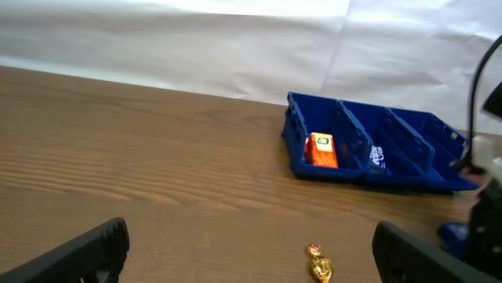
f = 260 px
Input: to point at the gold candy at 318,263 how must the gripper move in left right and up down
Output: right 69 millimeters, down 155 millimeters
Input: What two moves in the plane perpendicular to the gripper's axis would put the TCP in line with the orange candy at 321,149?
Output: right 100 millimeters, down 111 millimeters
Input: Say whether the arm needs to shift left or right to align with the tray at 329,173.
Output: right
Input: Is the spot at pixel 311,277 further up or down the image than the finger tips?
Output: down
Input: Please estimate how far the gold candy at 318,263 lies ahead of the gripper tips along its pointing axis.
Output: roughly 112 millimeters
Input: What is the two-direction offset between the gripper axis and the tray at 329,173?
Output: right 108 millimeters, down 134 millimeters
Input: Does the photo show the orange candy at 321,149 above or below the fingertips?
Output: above
